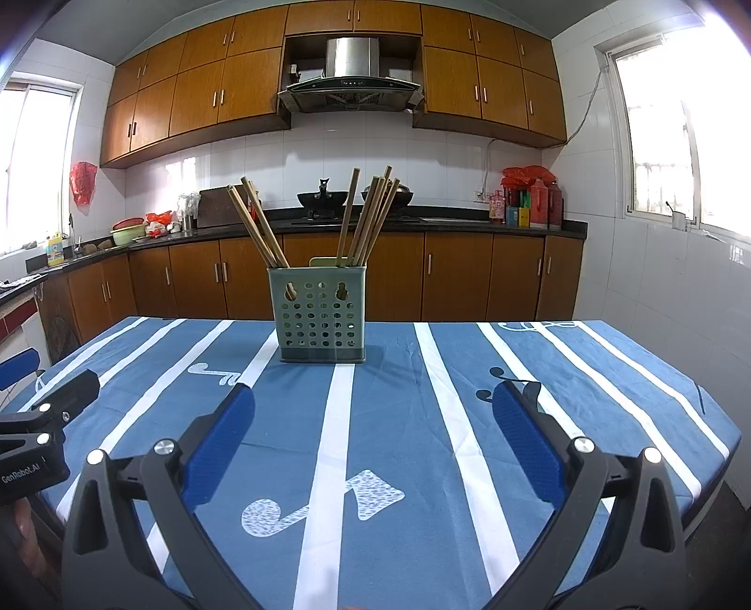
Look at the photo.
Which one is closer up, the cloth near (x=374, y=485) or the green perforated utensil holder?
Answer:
cloth
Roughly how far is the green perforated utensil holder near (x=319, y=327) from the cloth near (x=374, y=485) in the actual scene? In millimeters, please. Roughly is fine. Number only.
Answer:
239
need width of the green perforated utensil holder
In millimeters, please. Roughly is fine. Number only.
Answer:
128
